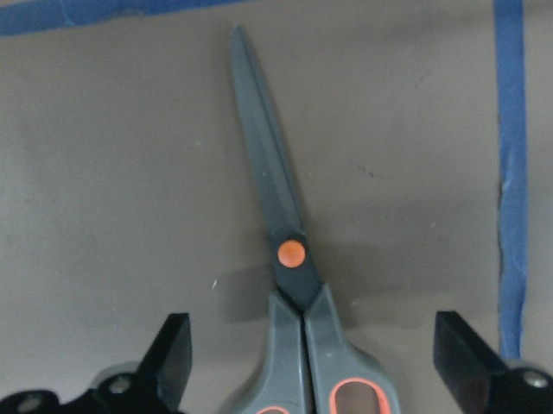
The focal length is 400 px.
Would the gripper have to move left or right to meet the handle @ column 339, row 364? right
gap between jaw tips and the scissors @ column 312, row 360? I'd put it at 8 mm.
